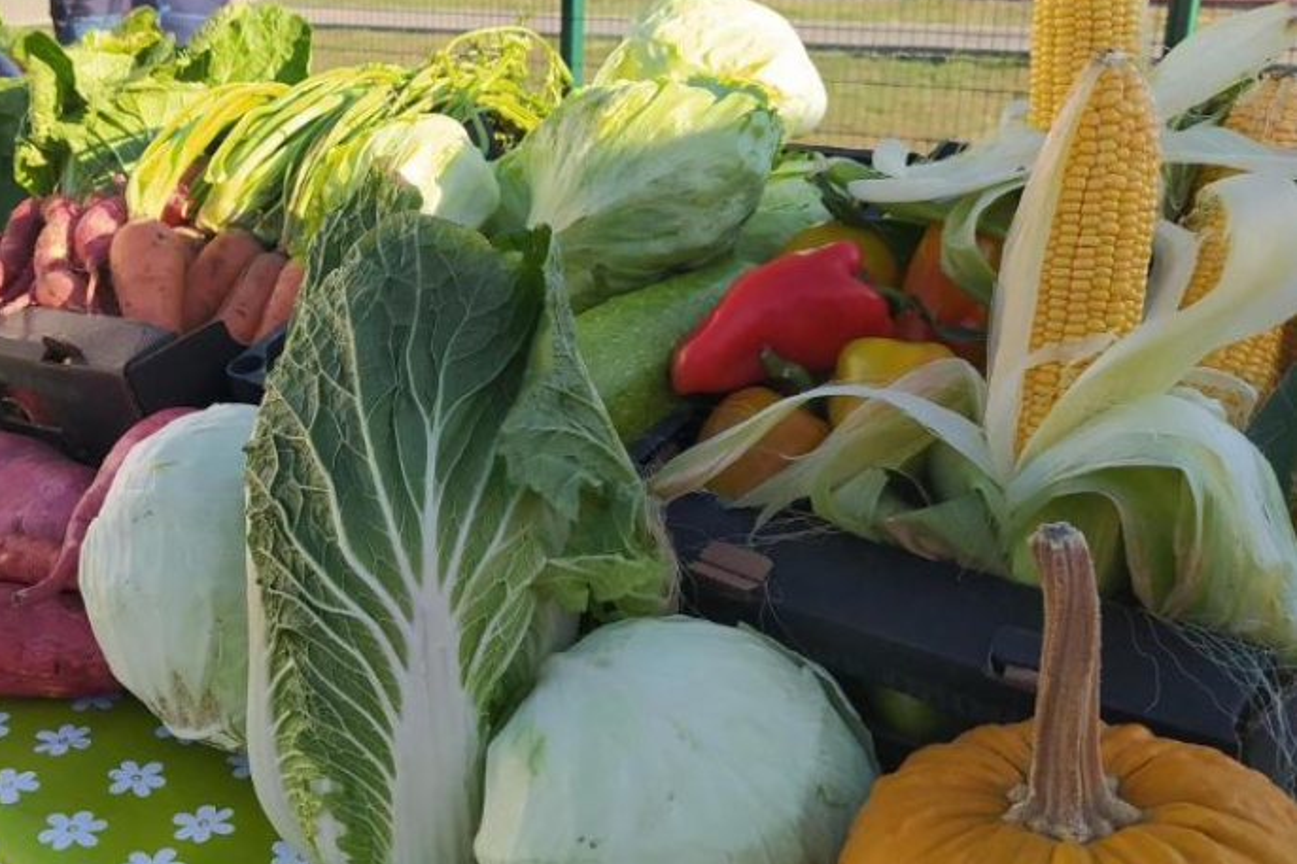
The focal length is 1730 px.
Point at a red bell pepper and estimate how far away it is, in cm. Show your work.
Location: (783, 320)
Opposite edges: (672, 373), (864, 282)
Size in pixels = √((864 − 672)² + (373 − 282)²) = 212 px
Physical size ≈ 13.6 cm
Distance = focal length × physical size / size in pixels = 1730 × 13.6 / 212 = 111.0 cm
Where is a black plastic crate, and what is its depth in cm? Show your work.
Location: (957, 636)
Opposite edges: (679, 556), (1286, 726)
Size in pixels = √((1286 − 679)² + (726 − 556)²) = 630 px
Physical size ≈ 31.7 cm
Distance = focal length × physical size / size in pixels = 1730 × 31.7 / 630 = 87.0 cm
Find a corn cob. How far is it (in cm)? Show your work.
Location: (1097, 231)
Opposite edges: (1021, 447), (1131, 61)
Size in pixels = √((1131 − 1021)² + (447 − 61)²) = 401 px
Physical size ≈ 20.8 cm
Distance = focal length × physical size / size in pixels = 1730 × 20.8 / 401 = 89.7 cm
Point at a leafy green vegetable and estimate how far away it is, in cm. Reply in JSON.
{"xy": [424, 543], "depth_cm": 84.8}
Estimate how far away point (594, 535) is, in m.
0.867
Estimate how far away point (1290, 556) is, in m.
0.853
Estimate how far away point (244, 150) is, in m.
1.474
